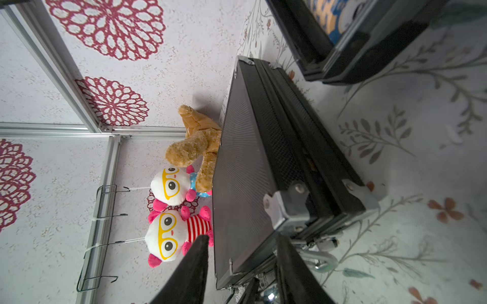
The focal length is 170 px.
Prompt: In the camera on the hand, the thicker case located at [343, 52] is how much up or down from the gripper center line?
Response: Jog 3.6 inches up.

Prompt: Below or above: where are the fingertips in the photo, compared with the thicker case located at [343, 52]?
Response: The fingertips appear below the thicker case located at [343, 52] in the photo.

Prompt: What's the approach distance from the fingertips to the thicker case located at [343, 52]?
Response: 1.7 inches.

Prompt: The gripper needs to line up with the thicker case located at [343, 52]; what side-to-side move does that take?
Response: Approximately 2.1 inches to the right.

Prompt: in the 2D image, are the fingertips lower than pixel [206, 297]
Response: No.

